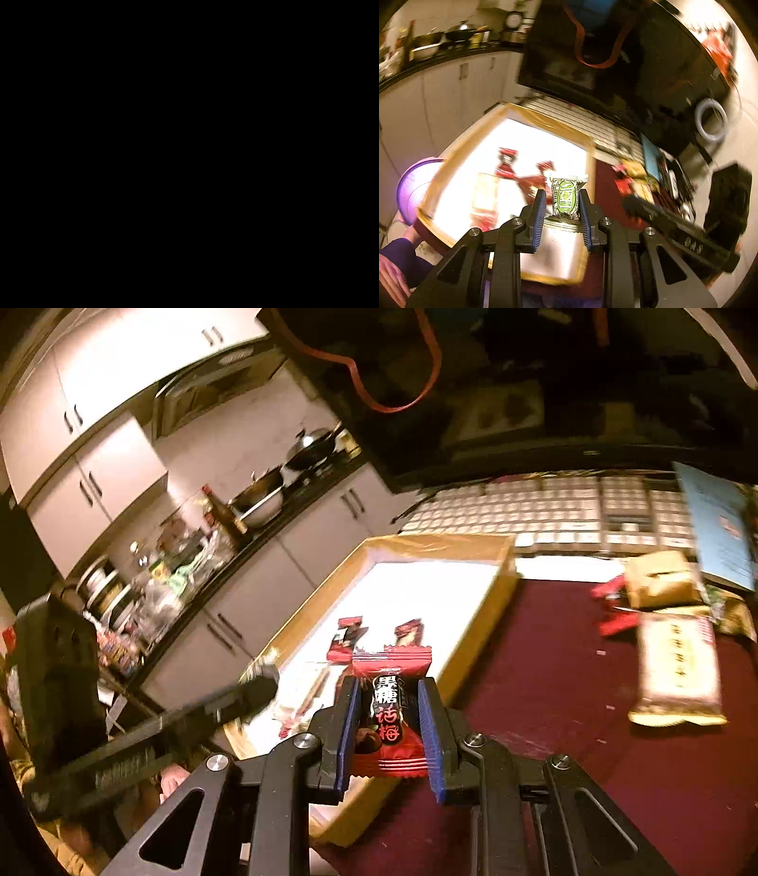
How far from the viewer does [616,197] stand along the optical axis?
0.306 m

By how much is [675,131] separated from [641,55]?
31.8 centimetres

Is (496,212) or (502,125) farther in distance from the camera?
(502,125)

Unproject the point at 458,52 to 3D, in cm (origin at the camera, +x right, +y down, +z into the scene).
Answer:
(-73.7, -72.7, 63.7)

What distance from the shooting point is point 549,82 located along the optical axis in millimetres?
417

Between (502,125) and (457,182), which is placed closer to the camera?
(457,182)

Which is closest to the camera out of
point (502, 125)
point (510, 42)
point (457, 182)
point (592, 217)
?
point (592, 217)

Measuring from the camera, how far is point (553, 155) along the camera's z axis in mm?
320

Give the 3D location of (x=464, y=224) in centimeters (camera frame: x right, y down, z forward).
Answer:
(-13.7, 9.7, 15.4)

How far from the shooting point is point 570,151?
0.351m

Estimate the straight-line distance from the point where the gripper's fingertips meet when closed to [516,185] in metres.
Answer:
0.132

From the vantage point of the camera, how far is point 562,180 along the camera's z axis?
12.5 centimetres

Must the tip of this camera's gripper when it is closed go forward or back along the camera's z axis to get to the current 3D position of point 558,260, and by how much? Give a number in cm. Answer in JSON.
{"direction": "forward", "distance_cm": 3.9}

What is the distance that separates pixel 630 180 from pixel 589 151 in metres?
0.129

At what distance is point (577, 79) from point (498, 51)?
1.219m

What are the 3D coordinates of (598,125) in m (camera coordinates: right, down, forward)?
(0.111, -0.094, 0.440)

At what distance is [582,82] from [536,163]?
286 millimetres

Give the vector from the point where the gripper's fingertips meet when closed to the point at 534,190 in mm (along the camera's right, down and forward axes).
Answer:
(-42, 18, 82)

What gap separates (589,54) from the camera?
29.9cm

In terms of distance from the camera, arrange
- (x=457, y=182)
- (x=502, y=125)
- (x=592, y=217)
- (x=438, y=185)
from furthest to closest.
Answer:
(x=502, y=125) → (x=457, y=182) → (x=438, y=185) → (x=592, y=217)

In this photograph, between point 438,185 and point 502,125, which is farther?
point 502,125

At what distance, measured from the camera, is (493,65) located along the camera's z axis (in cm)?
111.3

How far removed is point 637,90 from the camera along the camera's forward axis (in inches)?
14.81

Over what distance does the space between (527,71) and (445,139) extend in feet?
3.287

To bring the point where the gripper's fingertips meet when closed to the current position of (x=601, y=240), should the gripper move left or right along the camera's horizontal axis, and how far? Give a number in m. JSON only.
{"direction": "right", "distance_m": 0.021}

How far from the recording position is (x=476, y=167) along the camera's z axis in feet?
0.735

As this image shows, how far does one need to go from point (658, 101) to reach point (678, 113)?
0.321ft
